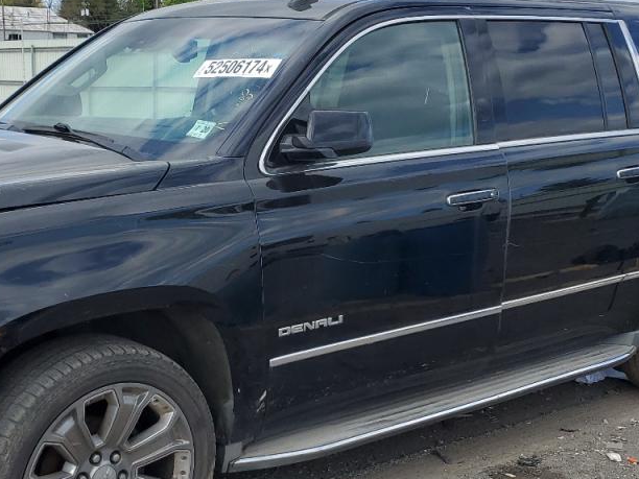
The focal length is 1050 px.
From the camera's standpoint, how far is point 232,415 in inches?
142

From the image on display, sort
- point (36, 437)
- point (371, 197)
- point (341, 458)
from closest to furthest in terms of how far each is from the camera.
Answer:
point (36, 437)
point (371, 197)
point (341, 458)

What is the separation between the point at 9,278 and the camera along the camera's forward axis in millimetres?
2928

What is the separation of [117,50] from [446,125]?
148cm

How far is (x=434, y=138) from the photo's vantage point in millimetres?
4251

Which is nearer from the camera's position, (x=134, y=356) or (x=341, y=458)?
(x=134, y=356)

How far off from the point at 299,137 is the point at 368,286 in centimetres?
61

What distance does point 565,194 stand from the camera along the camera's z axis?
465 cm

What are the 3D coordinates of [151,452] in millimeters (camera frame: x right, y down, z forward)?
(-544, 692, 3333)

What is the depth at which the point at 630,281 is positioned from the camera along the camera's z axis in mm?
5133

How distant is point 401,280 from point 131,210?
1.19m

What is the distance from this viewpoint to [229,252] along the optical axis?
136 inches

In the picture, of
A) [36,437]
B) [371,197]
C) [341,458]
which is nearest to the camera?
[36,437]

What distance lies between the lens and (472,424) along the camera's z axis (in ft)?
17.3

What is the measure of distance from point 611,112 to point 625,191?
0.39 metres

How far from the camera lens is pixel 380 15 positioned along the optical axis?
13.7 ft

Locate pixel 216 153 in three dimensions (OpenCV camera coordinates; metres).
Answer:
(-0.35, -0.29, 3.59)

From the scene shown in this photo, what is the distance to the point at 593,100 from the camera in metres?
5.01

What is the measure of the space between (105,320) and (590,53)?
2.83 m

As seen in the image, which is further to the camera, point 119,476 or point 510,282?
point 510,282

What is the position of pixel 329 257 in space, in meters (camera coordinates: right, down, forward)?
(0.03, 0.06, 3.74)

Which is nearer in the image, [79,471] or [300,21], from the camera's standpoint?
[79,471]

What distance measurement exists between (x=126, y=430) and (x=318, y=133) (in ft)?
3.95
